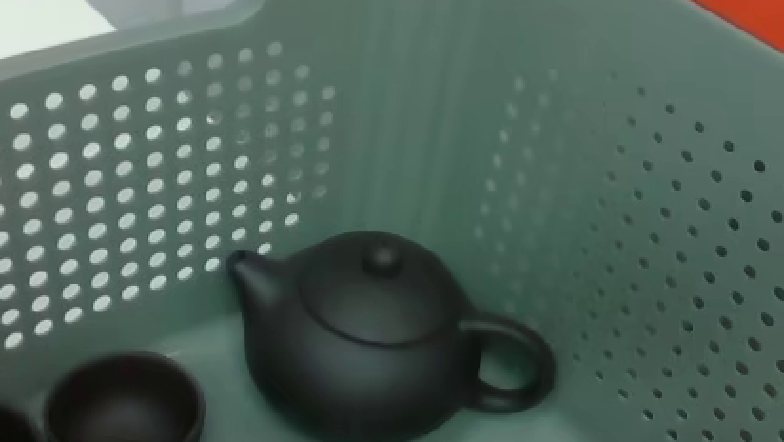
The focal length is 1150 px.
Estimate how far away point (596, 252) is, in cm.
36.4
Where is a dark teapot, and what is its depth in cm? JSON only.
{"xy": [372, 362], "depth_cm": 36.3}
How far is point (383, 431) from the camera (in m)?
0.372
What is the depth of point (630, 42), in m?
0.324
